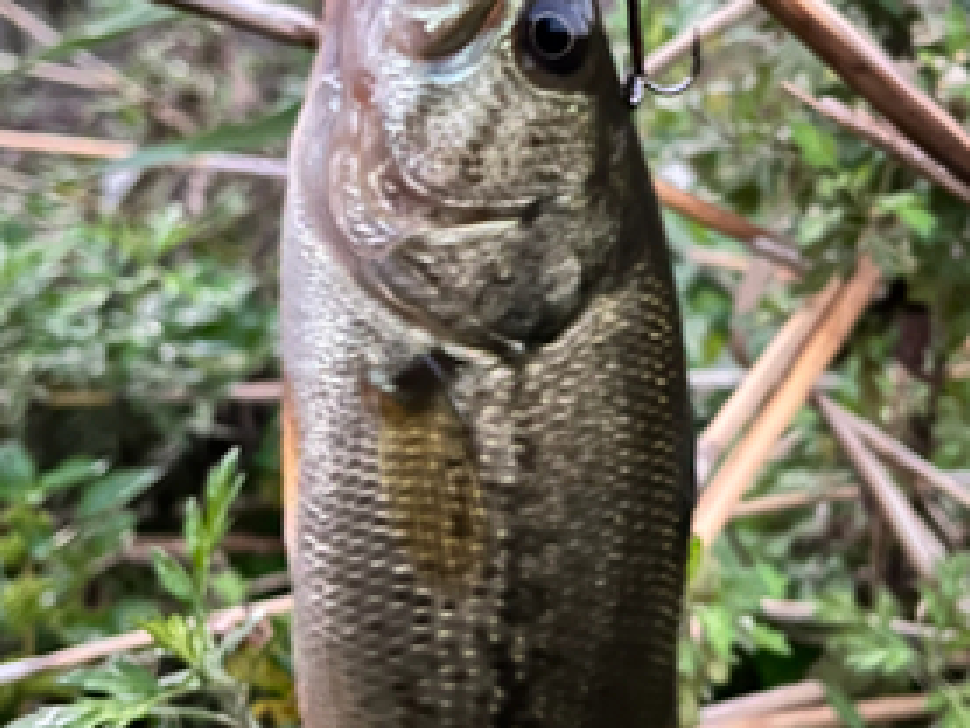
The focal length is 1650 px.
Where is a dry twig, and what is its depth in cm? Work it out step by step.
Location: (786, 400)
Opposite edges: (698, 537), (873, 264)
Span in the image = sqrt((873 - 698)^2 + (537 - 264)^2) = 324 px
Real span: about 9.3 cm
Distance = focal length * real span / span in the image = 1650 * 9.3 / 324 = 47.4 cm
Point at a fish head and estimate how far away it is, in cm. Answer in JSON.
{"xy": [460, 103], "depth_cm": 31.0}
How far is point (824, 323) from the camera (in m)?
0.484
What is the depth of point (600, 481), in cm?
30.3
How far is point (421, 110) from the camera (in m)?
0.310
